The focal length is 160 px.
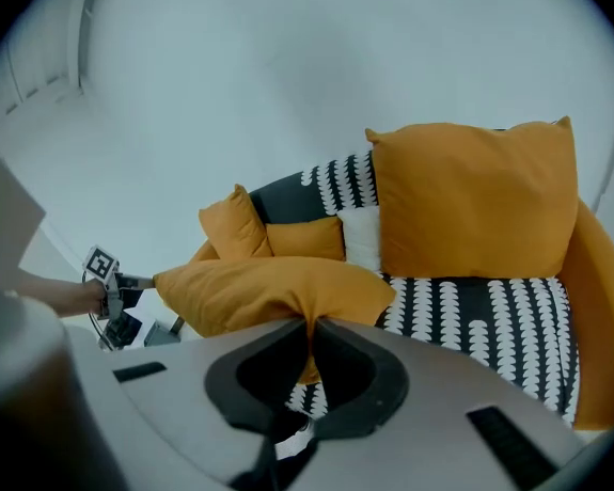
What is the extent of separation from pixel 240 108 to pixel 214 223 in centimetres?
52.4

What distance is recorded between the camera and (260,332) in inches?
3.34

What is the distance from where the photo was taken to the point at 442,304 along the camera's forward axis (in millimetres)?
306

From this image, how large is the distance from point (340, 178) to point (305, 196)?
148 millimetres

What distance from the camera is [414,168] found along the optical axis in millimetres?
247

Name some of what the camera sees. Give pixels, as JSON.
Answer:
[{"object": "cushion", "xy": [271, 288]}]

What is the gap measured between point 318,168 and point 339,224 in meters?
0.21

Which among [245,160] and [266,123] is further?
[245,160]

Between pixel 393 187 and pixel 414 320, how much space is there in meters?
0.31

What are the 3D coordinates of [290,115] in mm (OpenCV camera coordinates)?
(-55, -420, 431)

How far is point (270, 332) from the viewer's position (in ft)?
0.28

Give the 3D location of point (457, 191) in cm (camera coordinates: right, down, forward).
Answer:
(27.3, -9.4, 21.5)

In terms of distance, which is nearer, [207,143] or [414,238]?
[414,238]

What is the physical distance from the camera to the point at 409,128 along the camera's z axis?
0.25 meters

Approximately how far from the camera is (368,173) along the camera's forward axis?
1.381ft

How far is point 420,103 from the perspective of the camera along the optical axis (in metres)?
0.27

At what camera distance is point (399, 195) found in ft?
0.96

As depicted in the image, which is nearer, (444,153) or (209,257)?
(444,153)
